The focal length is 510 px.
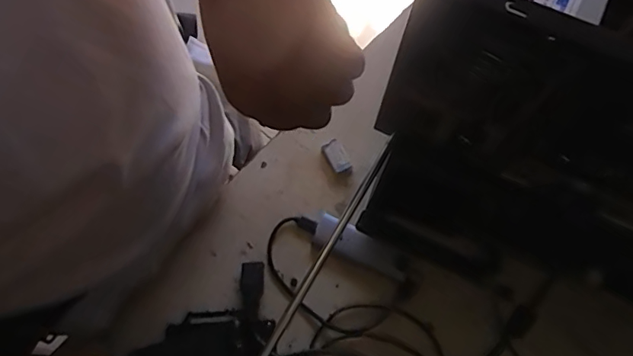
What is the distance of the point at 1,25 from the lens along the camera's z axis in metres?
0.215

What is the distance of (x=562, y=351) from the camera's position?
50.9cm

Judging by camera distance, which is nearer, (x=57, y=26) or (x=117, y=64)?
(x=57, y=26)

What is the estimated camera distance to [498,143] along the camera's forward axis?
0.331m

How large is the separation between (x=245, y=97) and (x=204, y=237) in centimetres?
28.6

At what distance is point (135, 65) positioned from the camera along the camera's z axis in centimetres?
29.8

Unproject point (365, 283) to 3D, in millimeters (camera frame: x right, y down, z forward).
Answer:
(51, 109, 528)

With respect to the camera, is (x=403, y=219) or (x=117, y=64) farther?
(x=403, y=219)

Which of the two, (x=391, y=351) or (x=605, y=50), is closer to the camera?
(x=605, y=50)

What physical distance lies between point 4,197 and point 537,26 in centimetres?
26.8

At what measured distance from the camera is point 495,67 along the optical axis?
0.263 metres

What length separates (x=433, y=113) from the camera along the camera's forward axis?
0.334m

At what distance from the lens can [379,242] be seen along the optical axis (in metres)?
0.531

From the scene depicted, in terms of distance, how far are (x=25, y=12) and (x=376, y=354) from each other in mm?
418

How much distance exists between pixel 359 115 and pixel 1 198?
0.378 meters

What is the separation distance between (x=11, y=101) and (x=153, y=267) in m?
0.303

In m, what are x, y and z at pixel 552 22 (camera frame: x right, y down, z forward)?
(0.105, -0.069, 0.221)

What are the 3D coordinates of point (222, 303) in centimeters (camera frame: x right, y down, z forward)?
(-9.4, 12.6, 51.5)

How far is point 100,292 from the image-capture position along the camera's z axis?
454mm

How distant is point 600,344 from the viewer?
20.01 inches

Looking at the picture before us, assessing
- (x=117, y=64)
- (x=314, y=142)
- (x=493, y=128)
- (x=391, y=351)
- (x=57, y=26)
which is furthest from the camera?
(x=314, y=142)

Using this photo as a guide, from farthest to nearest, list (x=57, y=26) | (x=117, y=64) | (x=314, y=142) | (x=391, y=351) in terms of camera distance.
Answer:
1. (x=314, y=142)
2. (x=391, y=351)
3. (x=117, y=64)
4. (x=57, y=26)

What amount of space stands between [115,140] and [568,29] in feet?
0.803
